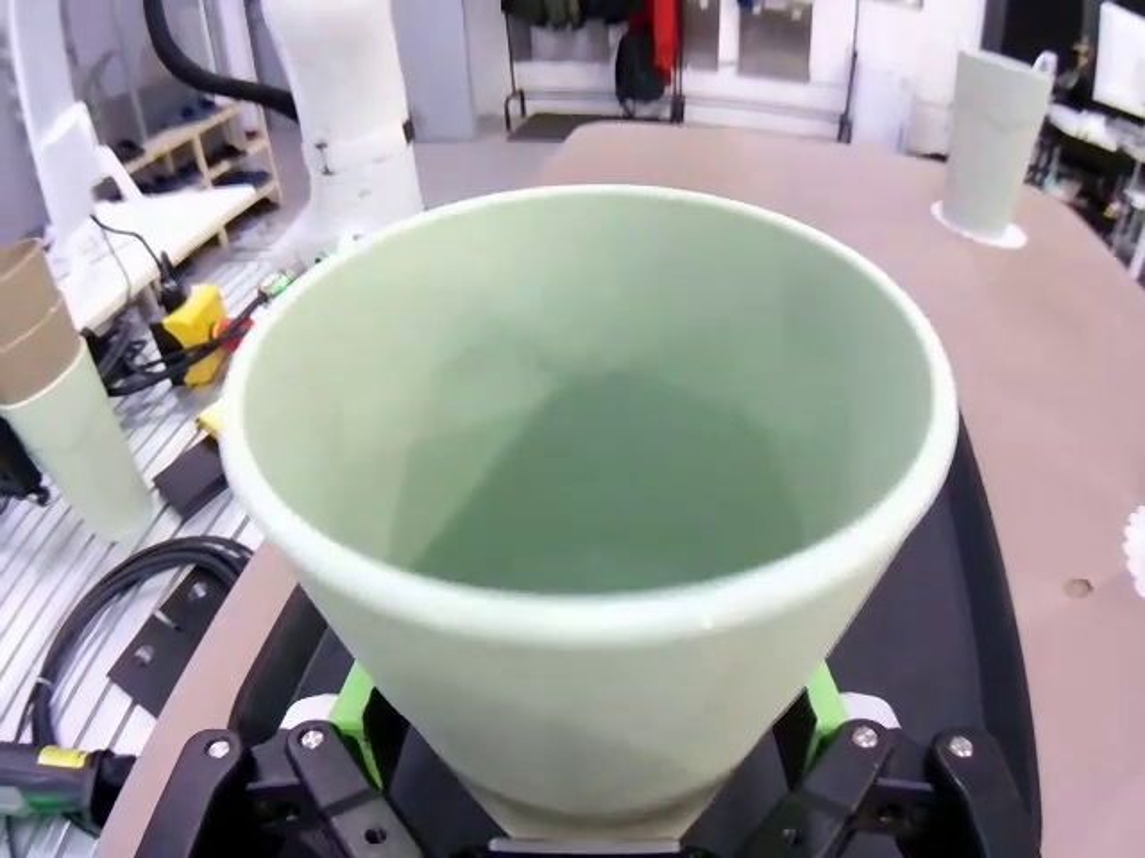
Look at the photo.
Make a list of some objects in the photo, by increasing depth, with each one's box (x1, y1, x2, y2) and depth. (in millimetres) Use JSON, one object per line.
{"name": "black tray", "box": [229, 427, 1041, 856], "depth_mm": 206}
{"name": "white paper doily", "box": [930, 200, 1027, 250], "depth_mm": 468}
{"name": "yellow emergency stop box", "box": [157, 284, 225, 386], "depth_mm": 558}
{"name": "black backpack", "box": [615, 29, 667, 114], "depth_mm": 3189}
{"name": "clothes rack", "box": [503, 0, 685, 132], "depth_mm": 3398}

